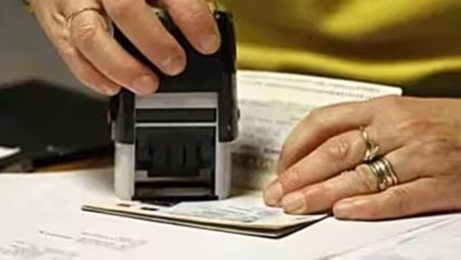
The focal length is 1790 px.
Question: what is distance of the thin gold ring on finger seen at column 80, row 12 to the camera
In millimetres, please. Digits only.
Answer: 930

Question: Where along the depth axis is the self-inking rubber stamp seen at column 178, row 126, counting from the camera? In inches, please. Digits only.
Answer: 36.2

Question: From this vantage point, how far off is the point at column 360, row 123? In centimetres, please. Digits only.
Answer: 91.3

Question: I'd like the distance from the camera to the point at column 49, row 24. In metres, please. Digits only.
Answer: 0.998

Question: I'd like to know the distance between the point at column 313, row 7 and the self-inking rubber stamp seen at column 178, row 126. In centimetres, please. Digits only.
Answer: 15.5

